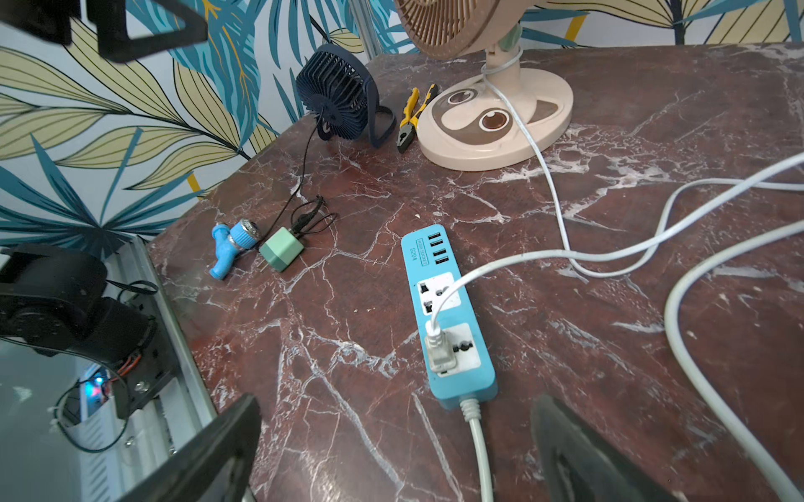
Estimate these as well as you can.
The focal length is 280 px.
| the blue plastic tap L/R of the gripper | left |
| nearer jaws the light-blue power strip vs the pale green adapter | light-blue power strip |
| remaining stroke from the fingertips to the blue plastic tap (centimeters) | 31 |
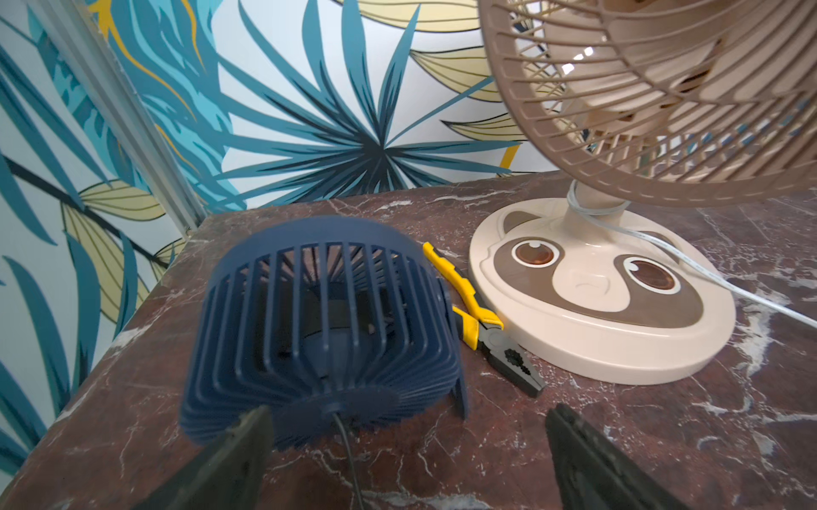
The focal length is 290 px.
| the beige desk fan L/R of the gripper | right |
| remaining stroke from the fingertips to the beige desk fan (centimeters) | 9 |
